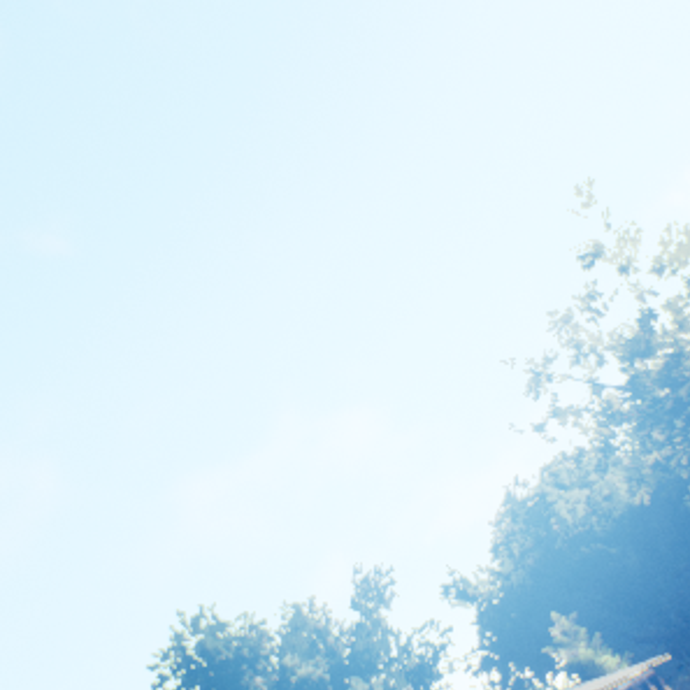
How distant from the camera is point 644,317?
31.0 m

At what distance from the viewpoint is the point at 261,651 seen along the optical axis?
157ft

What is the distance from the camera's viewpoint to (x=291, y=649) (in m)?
49.1

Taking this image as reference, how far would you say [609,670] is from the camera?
59629 millimetres

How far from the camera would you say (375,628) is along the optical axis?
4963 centimetres

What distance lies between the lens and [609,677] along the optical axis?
117ft

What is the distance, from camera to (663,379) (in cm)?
3288

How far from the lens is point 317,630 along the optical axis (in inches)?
2124

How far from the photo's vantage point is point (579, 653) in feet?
199
